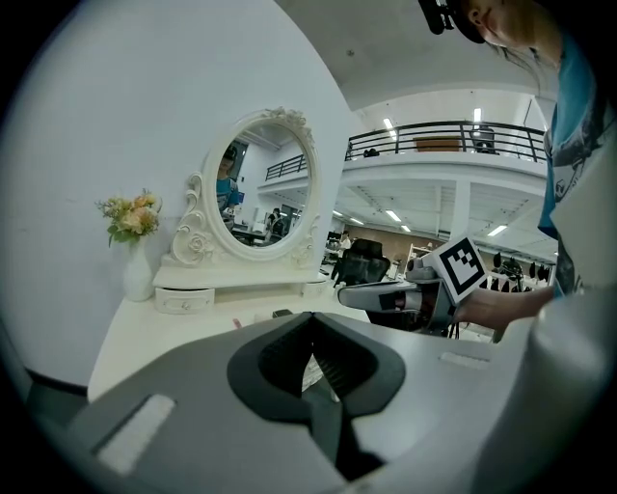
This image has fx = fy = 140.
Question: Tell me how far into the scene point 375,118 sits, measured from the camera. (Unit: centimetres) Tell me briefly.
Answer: Point 375,118 appears at a camera distance of 341.6 cm.

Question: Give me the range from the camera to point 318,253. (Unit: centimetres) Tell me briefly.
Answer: Point 318,253 has a depth from the camera of 88.5 cm.

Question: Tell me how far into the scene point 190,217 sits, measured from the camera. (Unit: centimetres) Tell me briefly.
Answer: From where the picture was taken, point 190,217 is about 40.3 cm away.

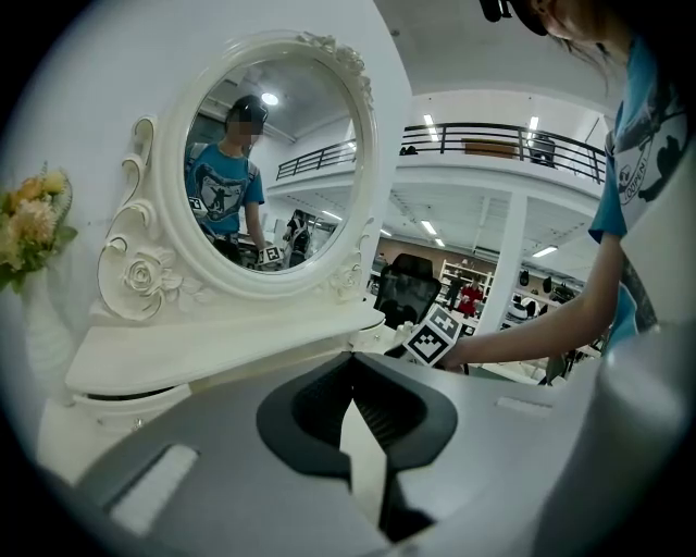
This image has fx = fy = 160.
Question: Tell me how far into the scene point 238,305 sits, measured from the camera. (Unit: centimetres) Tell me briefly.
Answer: Point 238,305 appears at a camera distance of 29.7 cm.

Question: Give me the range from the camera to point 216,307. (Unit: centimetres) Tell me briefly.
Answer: Point 216,307 has a depth from the camera of 26.3 cm.

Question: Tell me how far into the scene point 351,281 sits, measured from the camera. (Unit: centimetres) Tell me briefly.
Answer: From where the picture was taken, point 351,281 is about 55.8 cm away.

